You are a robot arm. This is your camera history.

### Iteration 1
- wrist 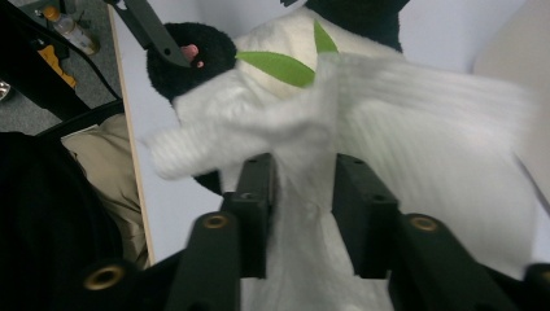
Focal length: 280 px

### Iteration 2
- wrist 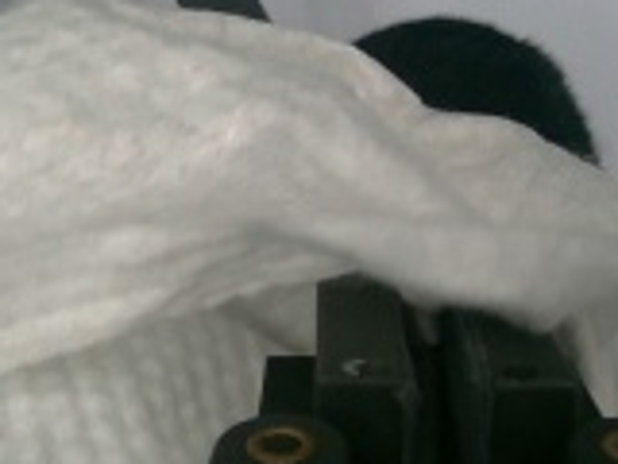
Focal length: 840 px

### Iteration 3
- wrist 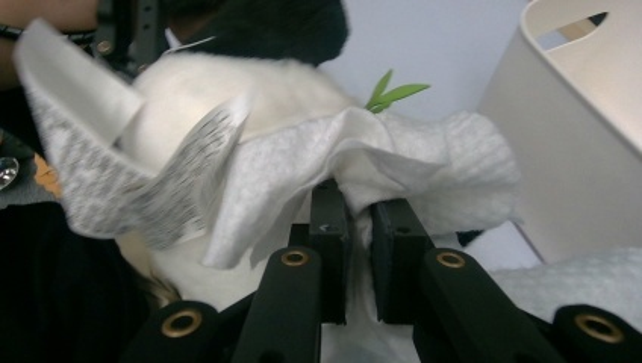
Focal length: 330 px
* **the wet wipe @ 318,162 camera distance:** 91mm
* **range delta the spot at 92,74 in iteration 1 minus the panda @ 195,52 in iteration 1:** 934mm
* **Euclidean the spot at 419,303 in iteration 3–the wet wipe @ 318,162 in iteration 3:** 44mm
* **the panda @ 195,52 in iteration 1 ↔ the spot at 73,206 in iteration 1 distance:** 268mm
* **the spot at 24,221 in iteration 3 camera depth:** 351mm
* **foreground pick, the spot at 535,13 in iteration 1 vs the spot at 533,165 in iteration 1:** the spot at 535,13 in iteration 1
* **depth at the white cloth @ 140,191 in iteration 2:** 90mm
